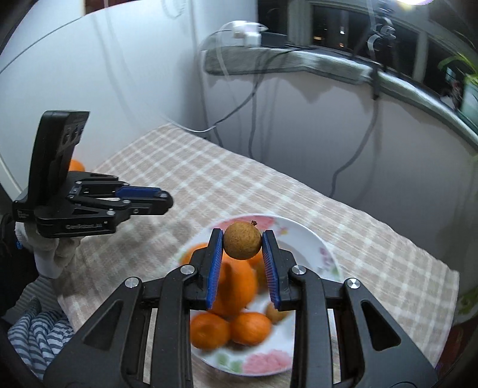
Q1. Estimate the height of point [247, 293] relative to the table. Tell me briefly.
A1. Point [247, 293] is 2.0 inches above the table.

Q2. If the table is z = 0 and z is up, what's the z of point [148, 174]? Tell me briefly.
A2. Relative to the table, the height of point [148, 174] is 0.0 inches.

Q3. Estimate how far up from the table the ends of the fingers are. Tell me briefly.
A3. To bring its tips level with the table, the hand must descend 3.7 inches.

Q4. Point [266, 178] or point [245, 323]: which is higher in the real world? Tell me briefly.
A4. Of point [266, 178] and point [245, 323], point [245, 323] is higher.

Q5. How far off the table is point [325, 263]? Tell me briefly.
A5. Point [325, 263] is 1.1 inches above the table.

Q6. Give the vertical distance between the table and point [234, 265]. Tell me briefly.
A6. Measured up from the table, point [234, 265] is at 2.5 inches.

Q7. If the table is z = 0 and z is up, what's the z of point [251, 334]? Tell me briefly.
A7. Measured up from the table, point [251, 334] is at 1.6 inches.

